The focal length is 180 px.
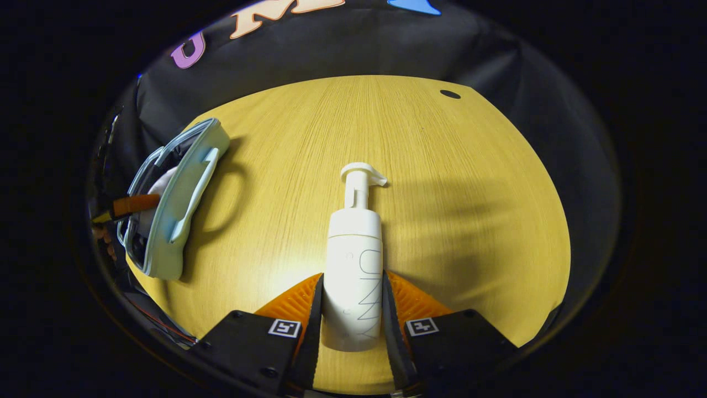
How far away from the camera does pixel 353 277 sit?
0.372ft

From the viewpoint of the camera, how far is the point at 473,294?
116 mm

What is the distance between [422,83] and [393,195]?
0.41m

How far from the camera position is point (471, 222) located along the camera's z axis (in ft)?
0.50

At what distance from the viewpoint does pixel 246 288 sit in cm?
13.8

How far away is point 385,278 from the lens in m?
0.12

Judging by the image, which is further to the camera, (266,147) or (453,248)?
(266,147)

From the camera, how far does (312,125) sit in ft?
0.83

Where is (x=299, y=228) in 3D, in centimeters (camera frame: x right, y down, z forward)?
(-5.3, 2.6, 16.9)

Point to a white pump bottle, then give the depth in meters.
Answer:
(354, 265), 0.118 meters

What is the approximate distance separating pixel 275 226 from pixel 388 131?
0.663 feet

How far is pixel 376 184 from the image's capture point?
0.18 metres

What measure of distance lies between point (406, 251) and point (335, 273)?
0.07 meters

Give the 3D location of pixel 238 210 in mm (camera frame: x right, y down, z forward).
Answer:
(-141, 9, 185)

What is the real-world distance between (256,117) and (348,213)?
13.87 inches

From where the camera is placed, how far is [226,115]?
1.164 feet

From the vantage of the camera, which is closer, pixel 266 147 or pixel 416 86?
pixel 266 147

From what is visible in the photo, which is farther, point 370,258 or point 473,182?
point 473,182
